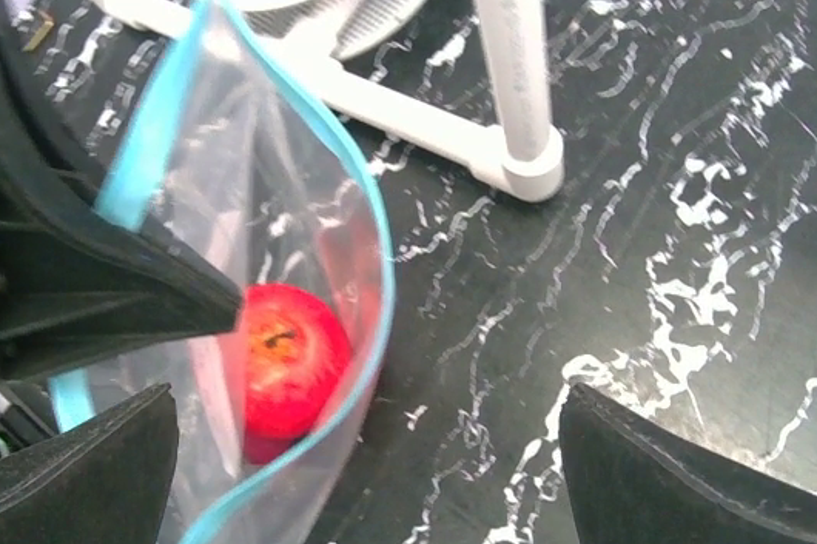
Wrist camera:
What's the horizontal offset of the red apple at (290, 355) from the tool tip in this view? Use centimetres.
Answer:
Looks like 3.7 cm to the left.
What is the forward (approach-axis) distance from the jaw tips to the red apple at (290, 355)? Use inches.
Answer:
4.2 in along the approach axis.
